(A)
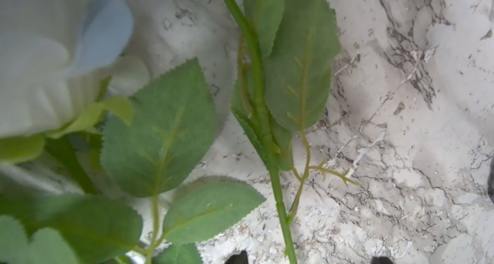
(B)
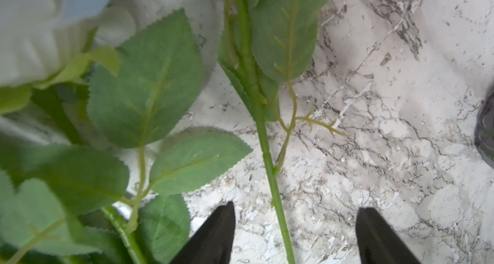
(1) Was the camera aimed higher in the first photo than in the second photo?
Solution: yes
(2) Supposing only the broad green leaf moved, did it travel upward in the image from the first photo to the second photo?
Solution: yes
